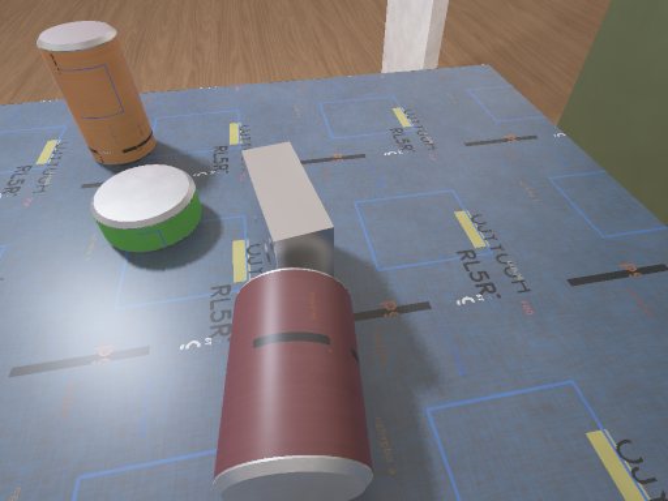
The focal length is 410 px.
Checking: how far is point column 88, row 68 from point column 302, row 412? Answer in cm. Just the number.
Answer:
35.5
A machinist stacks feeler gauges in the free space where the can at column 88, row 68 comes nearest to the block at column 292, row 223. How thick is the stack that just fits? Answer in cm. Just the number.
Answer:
17.9
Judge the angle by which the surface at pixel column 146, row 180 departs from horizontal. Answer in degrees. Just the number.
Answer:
0
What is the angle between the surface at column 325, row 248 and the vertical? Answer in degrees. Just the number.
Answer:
0
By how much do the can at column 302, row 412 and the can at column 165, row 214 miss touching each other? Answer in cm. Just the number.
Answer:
11.6
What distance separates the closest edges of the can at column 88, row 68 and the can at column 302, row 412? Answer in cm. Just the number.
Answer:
25.8
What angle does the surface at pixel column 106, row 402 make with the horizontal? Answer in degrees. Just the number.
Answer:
0
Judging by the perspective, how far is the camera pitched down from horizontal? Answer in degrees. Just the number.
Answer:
46
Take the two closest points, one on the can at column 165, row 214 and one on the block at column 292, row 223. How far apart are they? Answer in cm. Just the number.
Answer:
5.5
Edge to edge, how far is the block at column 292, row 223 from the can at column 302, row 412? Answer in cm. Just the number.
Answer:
0.5
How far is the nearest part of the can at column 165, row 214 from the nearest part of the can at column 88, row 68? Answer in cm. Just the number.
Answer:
5.8
